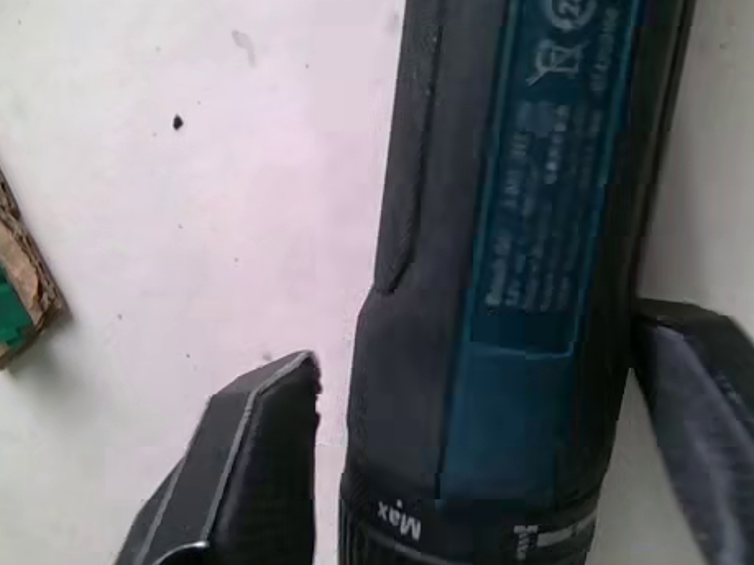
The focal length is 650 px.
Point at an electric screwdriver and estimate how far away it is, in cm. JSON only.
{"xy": [546, 28], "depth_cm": 7.0}
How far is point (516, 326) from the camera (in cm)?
7.9
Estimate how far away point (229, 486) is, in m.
0.07
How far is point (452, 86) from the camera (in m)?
0.07
